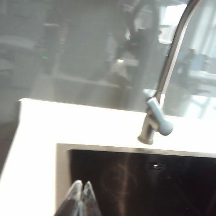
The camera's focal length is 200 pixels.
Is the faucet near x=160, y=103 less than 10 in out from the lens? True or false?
false
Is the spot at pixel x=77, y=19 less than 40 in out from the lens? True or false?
true
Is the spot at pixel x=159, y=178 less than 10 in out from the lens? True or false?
false
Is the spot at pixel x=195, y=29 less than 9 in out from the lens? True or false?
false
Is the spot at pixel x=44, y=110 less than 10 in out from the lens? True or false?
false
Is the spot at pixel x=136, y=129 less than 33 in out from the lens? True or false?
true
